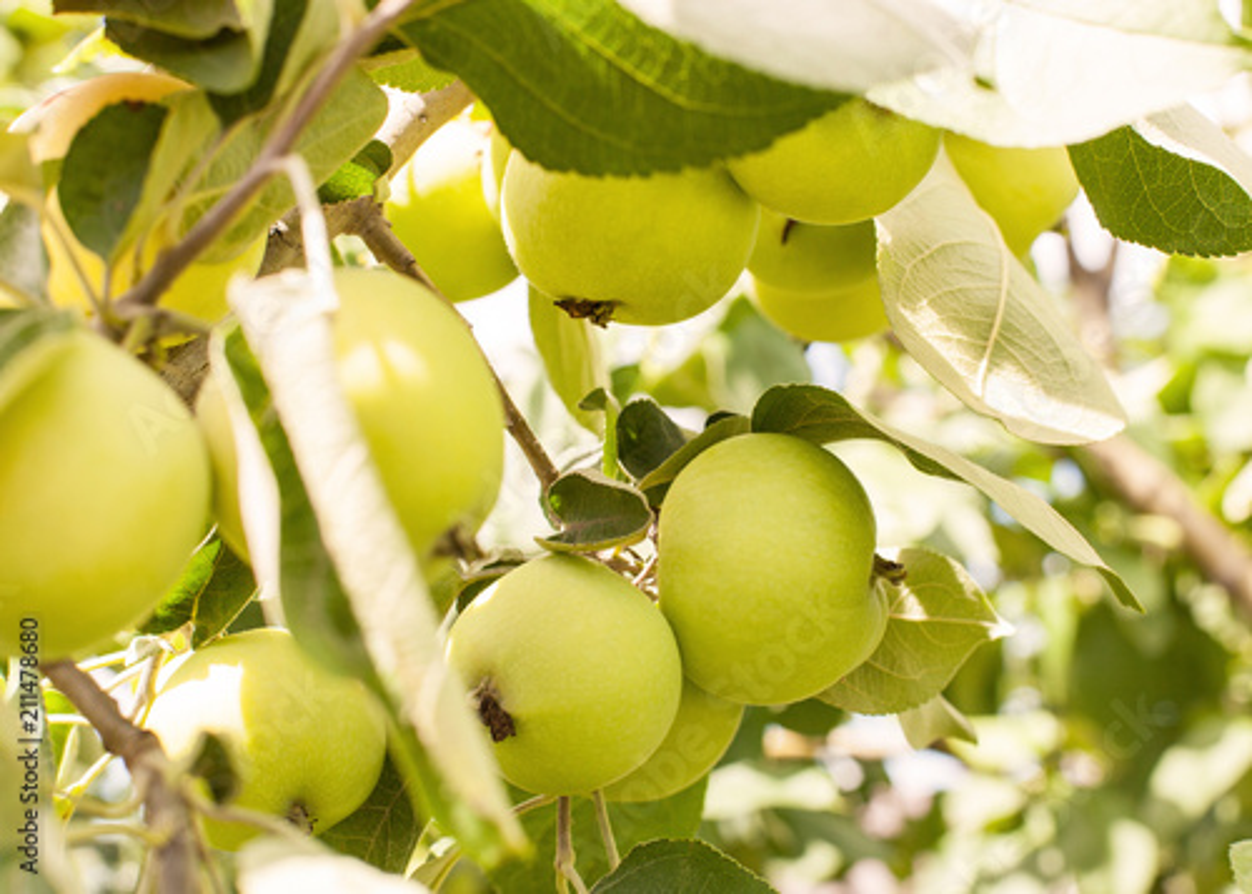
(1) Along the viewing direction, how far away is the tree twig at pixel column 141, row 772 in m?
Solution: 0.398 m
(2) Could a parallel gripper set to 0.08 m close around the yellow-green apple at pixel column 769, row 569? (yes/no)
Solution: yes
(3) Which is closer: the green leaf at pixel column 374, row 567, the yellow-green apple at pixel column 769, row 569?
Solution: the green leaf
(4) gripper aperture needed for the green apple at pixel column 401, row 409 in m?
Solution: 0.053 m
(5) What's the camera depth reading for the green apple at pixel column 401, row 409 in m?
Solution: 0.368 m
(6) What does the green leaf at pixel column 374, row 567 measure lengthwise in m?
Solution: 0.103 m
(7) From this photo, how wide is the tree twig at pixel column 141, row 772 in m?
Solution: 0.007 m
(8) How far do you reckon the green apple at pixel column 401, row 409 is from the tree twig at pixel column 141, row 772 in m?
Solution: 0.092 m
